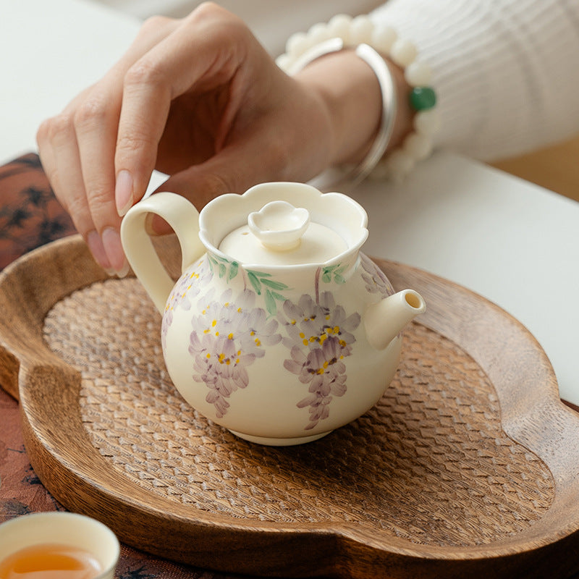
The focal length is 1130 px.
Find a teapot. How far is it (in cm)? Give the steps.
Position in the image: (273, 308)
Opposite edges: (147, 197), (375, 402)
Apparent span = sqrt((375 - 147)^2 + (402 - 197)^2) = 307 px
Actual span ≈ 11.2 cm
Depth = focal length * actual span / apparent span = 1130 * 11.2 / 307 = 41.2 cm
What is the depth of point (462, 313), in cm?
51.6
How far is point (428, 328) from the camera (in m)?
0.517
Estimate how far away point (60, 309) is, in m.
0.522
